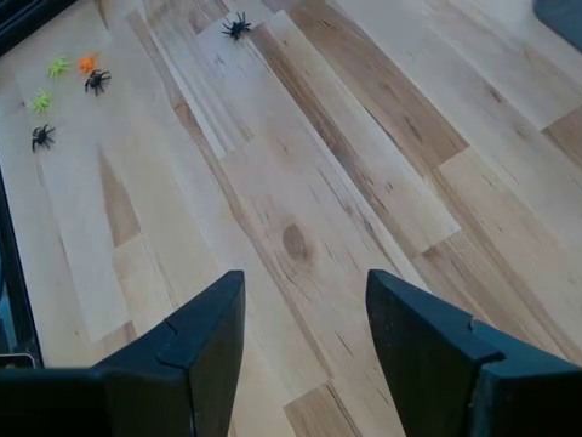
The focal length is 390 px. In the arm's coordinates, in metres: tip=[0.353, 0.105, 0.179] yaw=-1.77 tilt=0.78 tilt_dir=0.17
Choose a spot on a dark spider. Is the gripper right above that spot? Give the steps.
Dark spider: pixel (238, 28)
Going straight down, the gripper lands at: (379, 333)
Offset right in the image ≈ -0.114 m
Offset up in the image ≈ 0.307 m
Image right, in the arm's axes = (cos(yaw), sin(yaw)) = (cos(-1.77), sin(-1.77)) = (-0.198, -0.980)
Image up, in the arm's axes = (-sin(yaw), cos(yaw)) = (0.980, -0.198)
Move = offset right × image right + offset up × image up = -0.114 × (-0.198, -0.980) + 0.307 × (0.980, -0.198) = (0.323, 0.051) m
Target = tip + move = (0.353, 0.105) + (0.323, 0.051) = (0.676, 0.156) m
Length of the move = √(0.323² + 0.051²) = 0.327 m
Lined up (within 0.02 m)? 0.327 ≥ 0.02, so no
